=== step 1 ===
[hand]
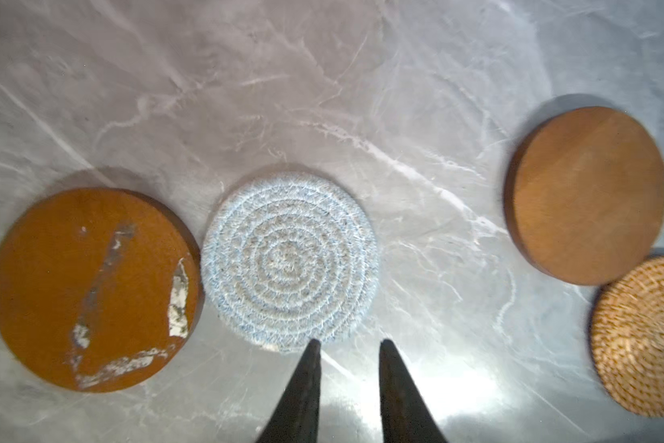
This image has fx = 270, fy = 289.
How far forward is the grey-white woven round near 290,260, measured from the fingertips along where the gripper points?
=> Around 2.8 in forward.
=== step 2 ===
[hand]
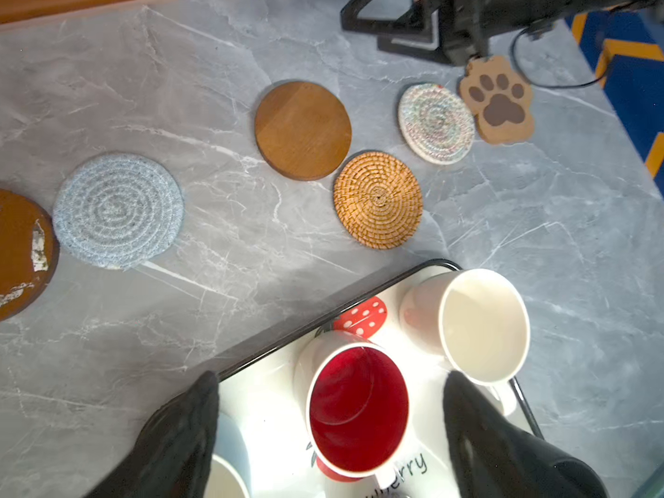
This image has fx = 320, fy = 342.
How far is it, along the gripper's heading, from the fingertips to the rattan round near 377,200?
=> The rattan round near 377,200: 10.5 in.
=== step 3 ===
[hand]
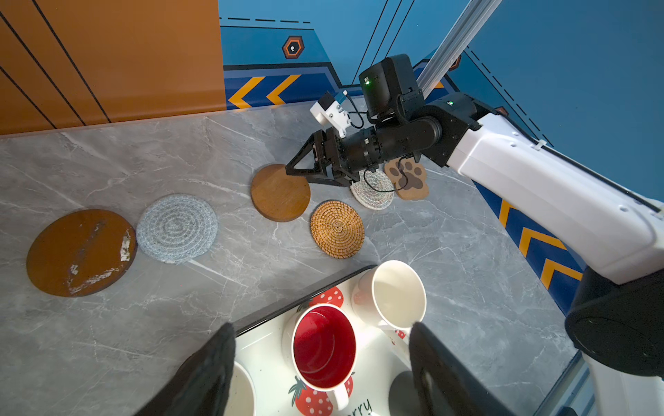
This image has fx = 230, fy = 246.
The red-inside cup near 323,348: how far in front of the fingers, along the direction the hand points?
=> Around 6.1 in to go.
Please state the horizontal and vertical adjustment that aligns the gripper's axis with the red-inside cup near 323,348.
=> Needs 0.1 in to the right and 9.5 in down to point at the red-inside cup near 323,348.
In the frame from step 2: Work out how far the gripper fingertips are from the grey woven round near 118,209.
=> Around 11.5 in, I'd say.
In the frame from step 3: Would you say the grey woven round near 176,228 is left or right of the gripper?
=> Left, that's it.
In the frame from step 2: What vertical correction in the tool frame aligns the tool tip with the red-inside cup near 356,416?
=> Target offset 8.2 in down.
